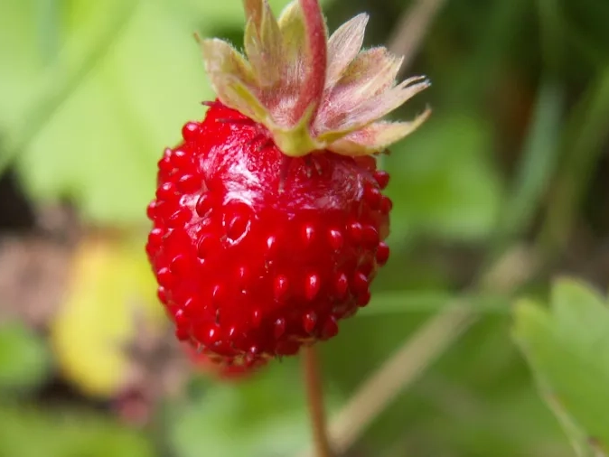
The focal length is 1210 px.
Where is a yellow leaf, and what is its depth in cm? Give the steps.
Position in the image: (103, 314)
Endpoints: (85, 392), (119, 240)
Size in pixels = sqrt((119 - 85)**2 + (392 - 240)**2) = 156 px
Real size ~ 1.3 cm
Distance = focal length * real size / size in pixels = 1210 * 1.3 / 156 = 10.1 cm
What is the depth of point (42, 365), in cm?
10.7
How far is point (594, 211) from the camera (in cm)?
10.4
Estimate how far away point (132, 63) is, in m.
0.089
